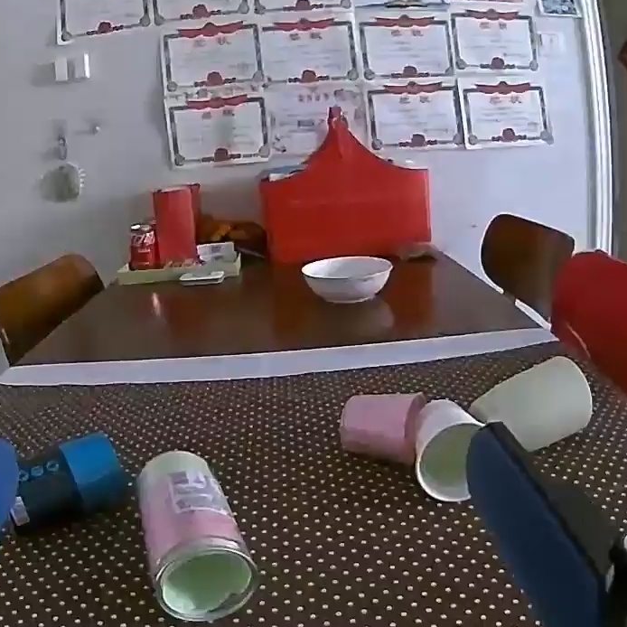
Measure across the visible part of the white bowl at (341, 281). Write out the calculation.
Real span ≈ 15.0 cm
Edge pixels: (305, 280), (387, 280)
Apparent span = 387 - 305 = 82 px
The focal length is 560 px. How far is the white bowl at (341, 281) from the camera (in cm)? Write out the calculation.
Depth = focal length · real span / apparent span = 560 · 15.0 / 82 = 102.4 cm
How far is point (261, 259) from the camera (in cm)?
145.2
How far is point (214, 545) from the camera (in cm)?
32.5
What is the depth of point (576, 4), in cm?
134.7
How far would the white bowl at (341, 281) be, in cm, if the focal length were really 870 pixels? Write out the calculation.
Depth = focal length · real span / apparent span = 870 · 15.0 / 82 = 159.1 cm
